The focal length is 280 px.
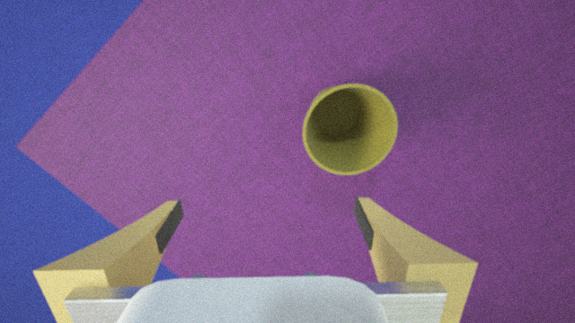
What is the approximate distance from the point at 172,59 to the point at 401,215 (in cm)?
35.1

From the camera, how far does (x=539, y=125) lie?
0.34 m

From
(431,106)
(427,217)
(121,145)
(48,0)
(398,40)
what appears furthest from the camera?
(48,0)

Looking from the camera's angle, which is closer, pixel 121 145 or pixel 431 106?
pixel 431 106

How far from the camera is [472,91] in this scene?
0.32 metres

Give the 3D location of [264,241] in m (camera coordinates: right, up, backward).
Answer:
(-0.033, -0.117, -0.407)

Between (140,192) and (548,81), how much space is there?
515 mm

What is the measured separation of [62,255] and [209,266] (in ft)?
3.97

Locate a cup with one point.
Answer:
[349,128]

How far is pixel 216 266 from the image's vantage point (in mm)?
426

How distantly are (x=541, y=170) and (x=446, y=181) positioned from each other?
11.9 cm

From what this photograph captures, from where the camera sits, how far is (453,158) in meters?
0.35

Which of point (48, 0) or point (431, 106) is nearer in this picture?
point (431, 106)

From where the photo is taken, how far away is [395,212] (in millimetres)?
386

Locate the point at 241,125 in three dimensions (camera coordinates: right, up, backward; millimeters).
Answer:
(-56, 44, -342)

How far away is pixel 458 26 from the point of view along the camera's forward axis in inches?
11.74

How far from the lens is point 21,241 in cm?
120.5

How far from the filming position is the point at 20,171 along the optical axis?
1.08m
